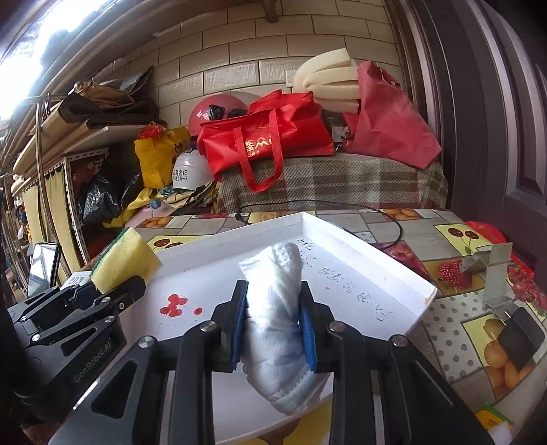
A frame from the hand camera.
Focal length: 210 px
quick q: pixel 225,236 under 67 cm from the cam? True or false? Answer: true
